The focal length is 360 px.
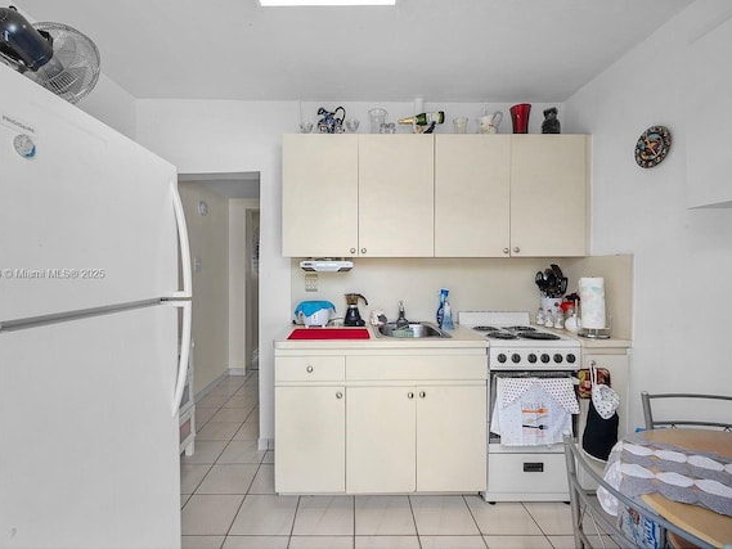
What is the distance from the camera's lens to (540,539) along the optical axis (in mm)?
1767

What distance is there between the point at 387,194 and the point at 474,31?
945 mm

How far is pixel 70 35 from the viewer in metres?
1.21

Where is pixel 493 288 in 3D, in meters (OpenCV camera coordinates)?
(0.93, 0.10, 2.64)

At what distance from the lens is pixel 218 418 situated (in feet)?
10.2

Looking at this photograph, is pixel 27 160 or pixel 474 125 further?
pixel 474 125

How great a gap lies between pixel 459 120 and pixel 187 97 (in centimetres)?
190

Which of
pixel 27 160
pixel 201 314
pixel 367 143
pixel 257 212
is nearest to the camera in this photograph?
pixel 27 160

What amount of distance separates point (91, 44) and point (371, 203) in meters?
1.48

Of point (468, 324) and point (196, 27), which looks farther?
point (468, 324)

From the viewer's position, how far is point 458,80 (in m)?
2.29

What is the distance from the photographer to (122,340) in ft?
3.24

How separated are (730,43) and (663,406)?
5.14ft

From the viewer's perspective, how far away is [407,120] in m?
2.36

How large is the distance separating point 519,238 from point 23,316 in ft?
7.70

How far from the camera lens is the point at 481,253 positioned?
90.8 inches

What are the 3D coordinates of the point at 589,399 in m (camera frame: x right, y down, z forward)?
(1.22, 0.68, 1.97)

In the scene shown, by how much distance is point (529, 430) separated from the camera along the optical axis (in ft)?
6.38

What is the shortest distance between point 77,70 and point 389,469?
7.40ft

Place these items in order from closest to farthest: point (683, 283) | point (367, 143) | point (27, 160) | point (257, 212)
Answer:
point (27, 160) → point (683, 283) → point (367, 143) → point (257, 212)

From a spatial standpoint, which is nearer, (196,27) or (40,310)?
(40,310)

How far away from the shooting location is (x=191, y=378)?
8.25 feet

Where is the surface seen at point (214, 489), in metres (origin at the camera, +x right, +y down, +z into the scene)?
(-0.91, 1.29, 2.11)
